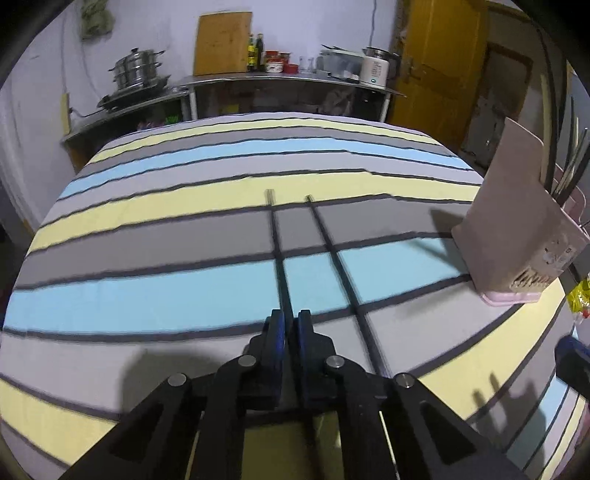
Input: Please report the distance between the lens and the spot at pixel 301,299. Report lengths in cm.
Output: 13.8
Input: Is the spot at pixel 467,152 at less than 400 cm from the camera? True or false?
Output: True.
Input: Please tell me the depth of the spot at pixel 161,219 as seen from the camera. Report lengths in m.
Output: 0.174
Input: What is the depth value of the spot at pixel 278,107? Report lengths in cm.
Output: 117.1
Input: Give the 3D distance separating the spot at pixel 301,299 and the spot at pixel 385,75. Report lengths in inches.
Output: 50.6
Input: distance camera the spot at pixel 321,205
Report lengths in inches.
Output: 7.7
